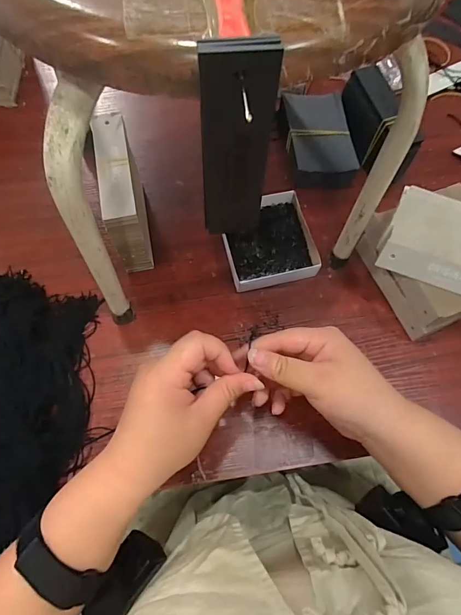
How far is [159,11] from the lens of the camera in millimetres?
176

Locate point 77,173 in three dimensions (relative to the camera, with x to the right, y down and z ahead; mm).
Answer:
(-89, -78, 225)

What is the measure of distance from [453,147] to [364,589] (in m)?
0.543

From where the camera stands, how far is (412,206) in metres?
0.379

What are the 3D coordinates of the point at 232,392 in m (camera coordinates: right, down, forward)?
(0.001, 0.064, 0.289)

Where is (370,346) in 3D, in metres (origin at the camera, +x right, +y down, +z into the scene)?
(0.155, 0.043, 0.431)

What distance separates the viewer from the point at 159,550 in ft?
1.042

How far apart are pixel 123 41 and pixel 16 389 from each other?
32.8cm

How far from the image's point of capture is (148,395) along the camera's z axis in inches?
10.26

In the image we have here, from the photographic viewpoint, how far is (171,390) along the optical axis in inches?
10.33

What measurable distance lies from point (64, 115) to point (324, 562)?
0.948 ft

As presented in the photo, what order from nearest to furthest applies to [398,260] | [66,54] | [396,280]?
1. [66,54]
2. [398,260]
3. [396,280]

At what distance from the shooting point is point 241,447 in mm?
391

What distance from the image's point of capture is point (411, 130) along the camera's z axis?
10.75 inches

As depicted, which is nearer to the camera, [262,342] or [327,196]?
[262,342]

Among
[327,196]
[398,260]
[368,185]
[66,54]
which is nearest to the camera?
[66,54]

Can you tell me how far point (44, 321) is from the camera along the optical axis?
410mm

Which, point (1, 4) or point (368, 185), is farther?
point (368, 185)

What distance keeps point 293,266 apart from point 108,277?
220mm

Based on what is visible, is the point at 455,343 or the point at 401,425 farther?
the point at 455,343

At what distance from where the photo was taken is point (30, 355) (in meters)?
0.391

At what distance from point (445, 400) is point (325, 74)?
0.357 metres
